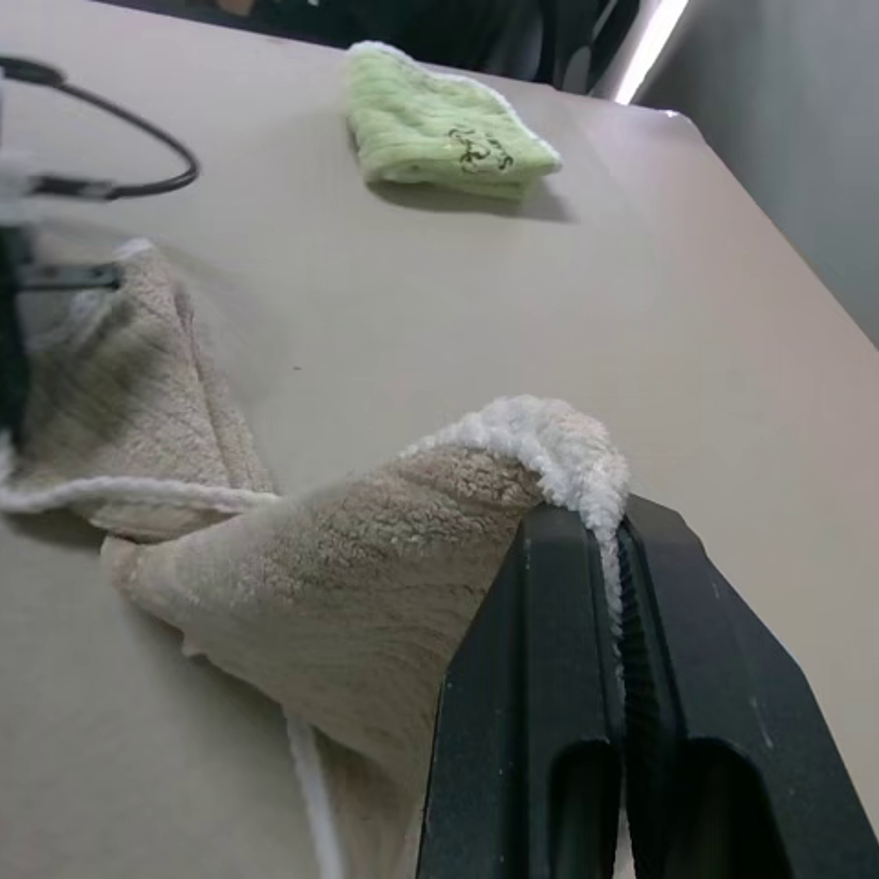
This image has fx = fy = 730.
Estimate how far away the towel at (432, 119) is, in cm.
60.1
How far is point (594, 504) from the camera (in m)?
0.085
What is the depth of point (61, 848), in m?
0.246
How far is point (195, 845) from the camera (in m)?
0.258
